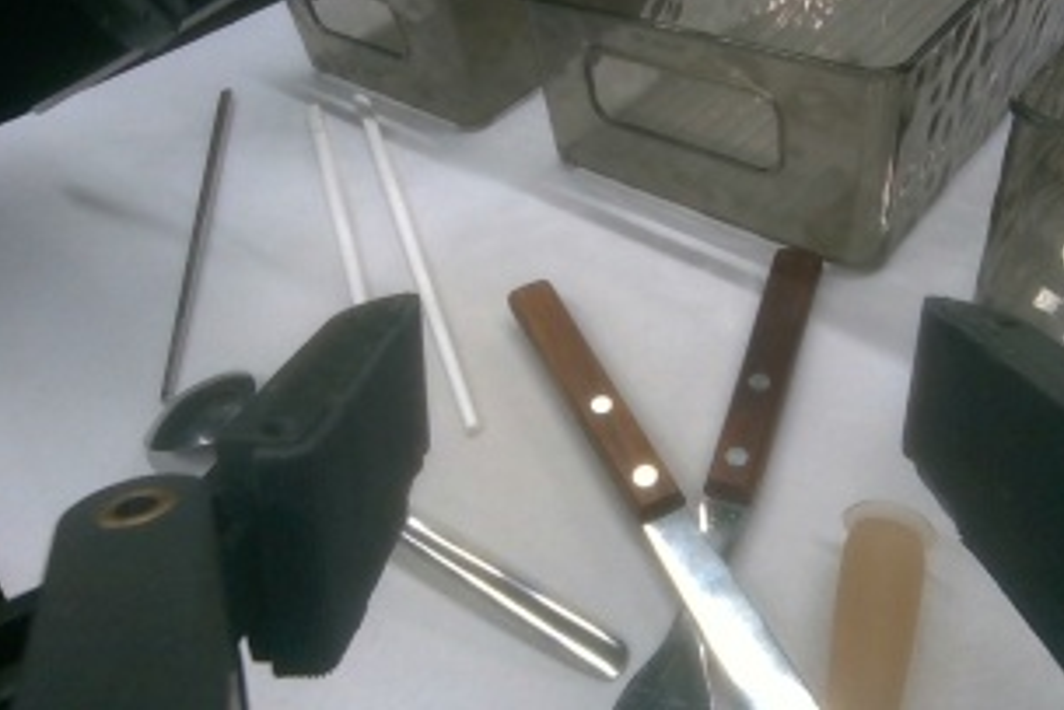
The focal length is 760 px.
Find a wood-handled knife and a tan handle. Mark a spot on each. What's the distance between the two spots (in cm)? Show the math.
Wood-handled knife: pixel (754, 666), depth ≈ 16.7 cm
Tan handle: pixel (883, 557), depth ≈ 17.1 cm
Difference across the image ≈ 3.8 cm
Depth difference = 17.1 − 16.7 = 0.4 cm
Straight-line distance = √(difference across the image² + depth difference²) = √(3.8² + 0.4²) = 3.8 cm
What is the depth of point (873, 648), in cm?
15.8
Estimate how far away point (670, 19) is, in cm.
36.2
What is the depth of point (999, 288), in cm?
21.9
